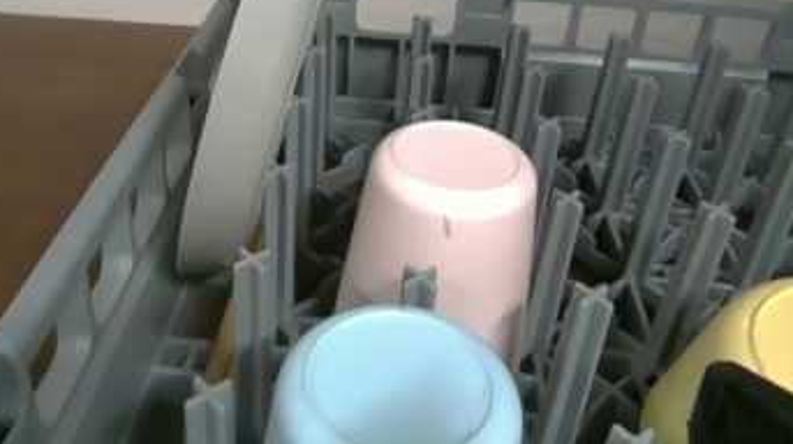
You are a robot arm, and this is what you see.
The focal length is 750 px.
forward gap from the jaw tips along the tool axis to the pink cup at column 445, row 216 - 133mm
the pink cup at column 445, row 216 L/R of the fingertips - right
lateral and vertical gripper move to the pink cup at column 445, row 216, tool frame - right by 36mm and down by 56mm
